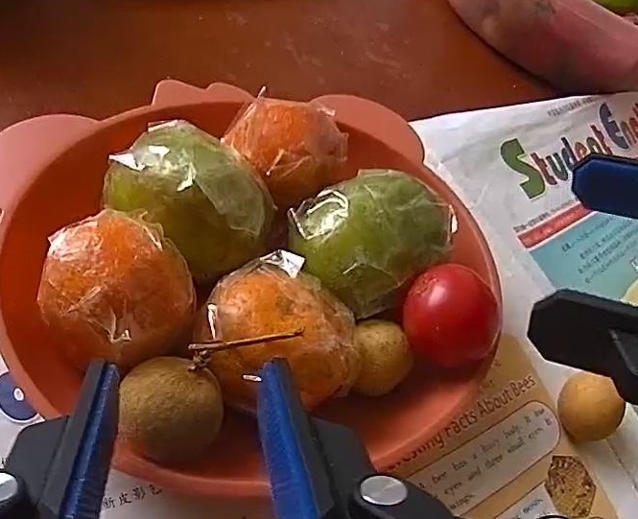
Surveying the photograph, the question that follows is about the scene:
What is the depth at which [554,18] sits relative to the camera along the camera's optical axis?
0.30 meters

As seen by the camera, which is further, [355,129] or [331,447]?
[355,129]

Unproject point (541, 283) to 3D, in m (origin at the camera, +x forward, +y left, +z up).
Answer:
(0.235, -0.094, -0.010)

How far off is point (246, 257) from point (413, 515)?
0.10 meters

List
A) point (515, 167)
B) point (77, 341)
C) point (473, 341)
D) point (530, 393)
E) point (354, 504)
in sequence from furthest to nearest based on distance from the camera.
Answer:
point (515, 167) → point (530, 393) → point (473, 341) → point (77, 341) → point (354, 504)

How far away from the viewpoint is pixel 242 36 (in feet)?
0.92

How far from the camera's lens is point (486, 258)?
195 millimetres

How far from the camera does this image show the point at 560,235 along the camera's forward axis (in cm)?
25.9

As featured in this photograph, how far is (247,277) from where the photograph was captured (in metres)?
0.15

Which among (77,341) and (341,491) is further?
(77,341)

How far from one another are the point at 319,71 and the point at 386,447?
192mm

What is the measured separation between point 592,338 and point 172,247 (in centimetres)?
10.3

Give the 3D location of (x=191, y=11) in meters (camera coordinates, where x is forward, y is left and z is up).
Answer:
(0.283, 0.062, 0.129)

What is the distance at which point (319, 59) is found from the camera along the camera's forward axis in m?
0.28

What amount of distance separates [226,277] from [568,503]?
0.14 metres

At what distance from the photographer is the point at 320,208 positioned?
6.90 inches

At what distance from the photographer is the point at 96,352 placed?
132 mm

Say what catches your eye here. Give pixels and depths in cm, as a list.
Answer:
- brown fruit (170, 408): 13.1 cm
- plate (34, 374): 12.7 cm
